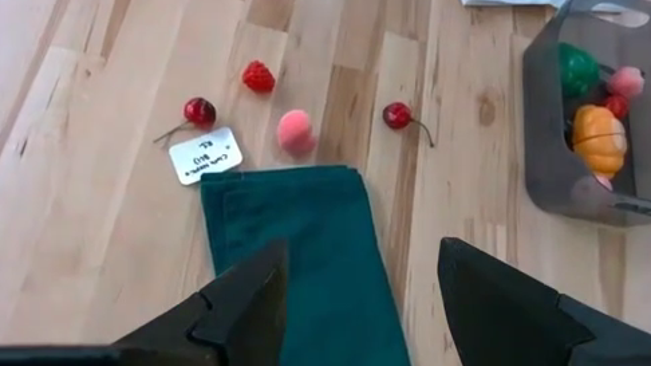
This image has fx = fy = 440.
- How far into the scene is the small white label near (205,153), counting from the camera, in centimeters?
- 33.9 cm.
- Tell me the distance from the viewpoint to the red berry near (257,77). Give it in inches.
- 13.9 in.
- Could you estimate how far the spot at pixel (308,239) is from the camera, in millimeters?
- 328 mm.
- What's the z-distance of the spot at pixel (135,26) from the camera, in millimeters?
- 363 mm.
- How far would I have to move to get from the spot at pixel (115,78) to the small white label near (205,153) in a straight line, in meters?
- 0.095 m.
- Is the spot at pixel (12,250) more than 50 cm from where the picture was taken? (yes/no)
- No.
